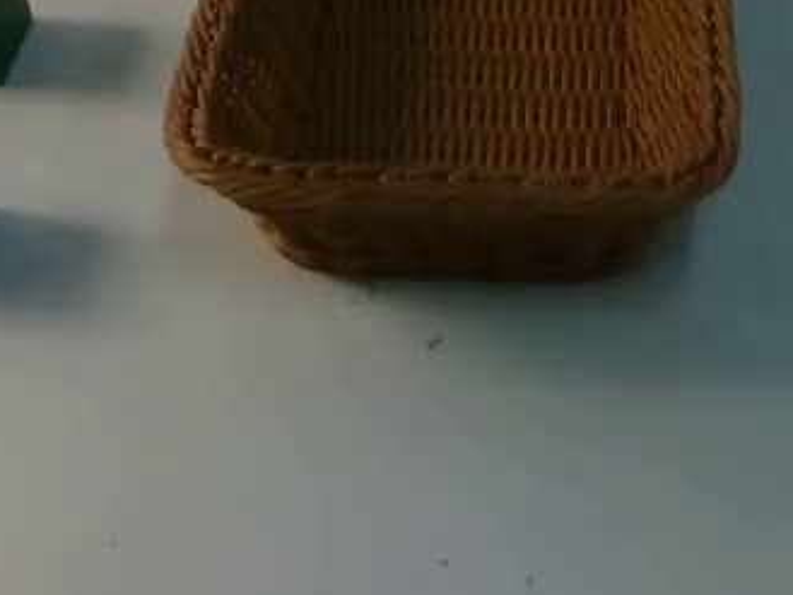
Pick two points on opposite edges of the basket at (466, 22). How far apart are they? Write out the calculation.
True size ≈ 19.7 cm
Edge pixels: (186, 31), (733, 31)
Apparent size = 733 - 186 = 547 px
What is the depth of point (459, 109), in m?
0.598
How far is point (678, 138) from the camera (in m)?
0.522
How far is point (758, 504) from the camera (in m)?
0.476
